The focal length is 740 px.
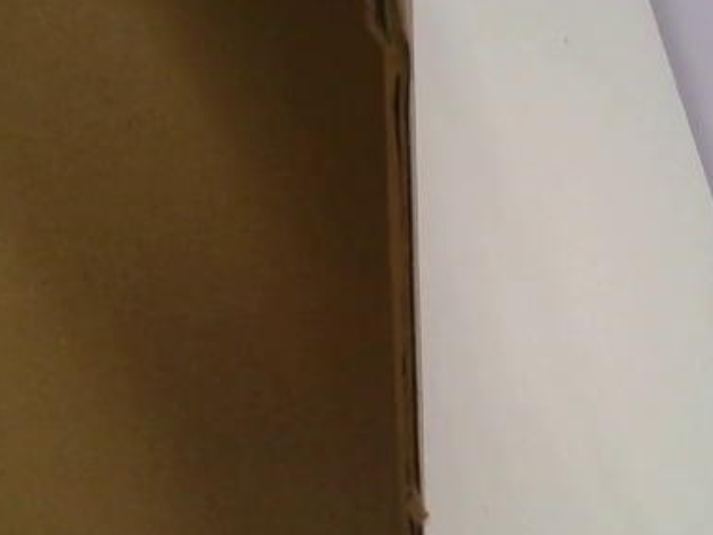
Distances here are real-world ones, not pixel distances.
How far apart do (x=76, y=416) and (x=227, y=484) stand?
0.103 feet

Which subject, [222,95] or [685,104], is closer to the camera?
[222,95]

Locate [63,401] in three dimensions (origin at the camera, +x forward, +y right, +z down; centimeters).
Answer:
(14.1, -5.4, 2.5)

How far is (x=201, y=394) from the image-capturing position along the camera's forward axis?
147 millimetres

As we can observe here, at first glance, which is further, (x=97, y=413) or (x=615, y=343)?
(x=615, y=343)

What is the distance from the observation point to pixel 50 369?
0.140 metres

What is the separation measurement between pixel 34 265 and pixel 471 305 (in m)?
0.168

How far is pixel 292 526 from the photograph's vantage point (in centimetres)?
15.0

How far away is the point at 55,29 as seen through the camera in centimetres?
14.0

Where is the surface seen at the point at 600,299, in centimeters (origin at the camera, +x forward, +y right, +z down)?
(33.5, 11.3, 1.5)

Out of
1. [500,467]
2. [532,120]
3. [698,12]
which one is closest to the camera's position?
[500,467]

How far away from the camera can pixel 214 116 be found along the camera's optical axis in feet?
0.484

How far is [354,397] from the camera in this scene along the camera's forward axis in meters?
0.155

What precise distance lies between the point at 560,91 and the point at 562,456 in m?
0.165

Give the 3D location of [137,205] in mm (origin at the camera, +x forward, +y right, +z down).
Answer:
(143, -41, -11)

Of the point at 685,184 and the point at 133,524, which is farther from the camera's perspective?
the point at 685,184

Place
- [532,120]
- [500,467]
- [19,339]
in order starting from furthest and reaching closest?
[532,120]
[500,467]
[19,339]

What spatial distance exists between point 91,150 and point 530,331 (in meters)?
0.201

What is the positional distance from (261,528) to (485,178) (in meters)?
0.180

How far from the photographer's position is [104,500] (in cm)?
14.3

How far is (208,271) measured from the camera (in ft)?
0.482

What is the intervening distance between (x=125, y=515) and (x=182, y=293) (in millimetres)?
44

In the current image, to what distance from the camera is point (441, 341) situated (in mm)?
259
